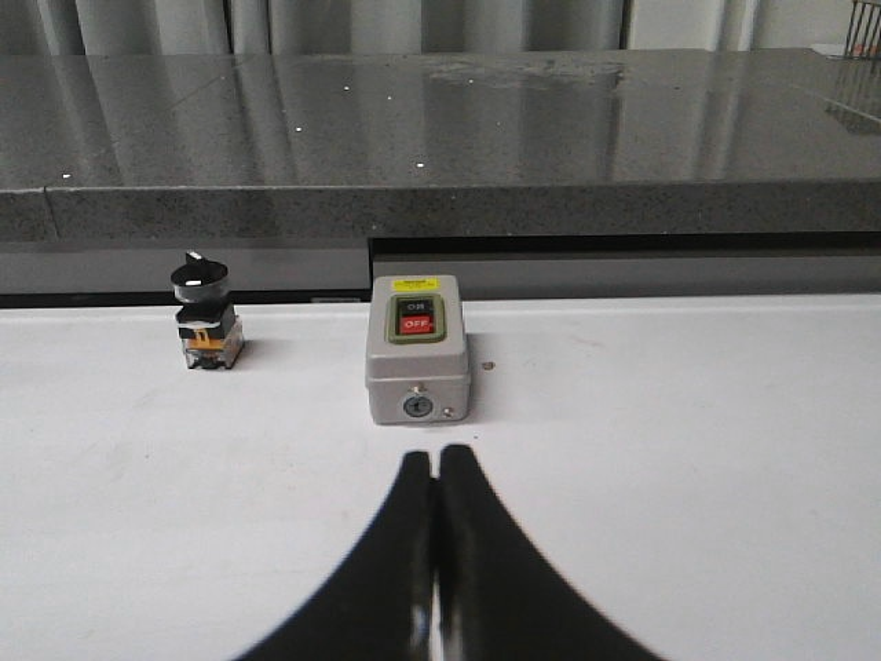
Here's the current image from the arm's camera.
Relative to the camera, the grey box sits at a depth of 37.5 centimeters.
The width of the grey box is 5.7 centimeters.
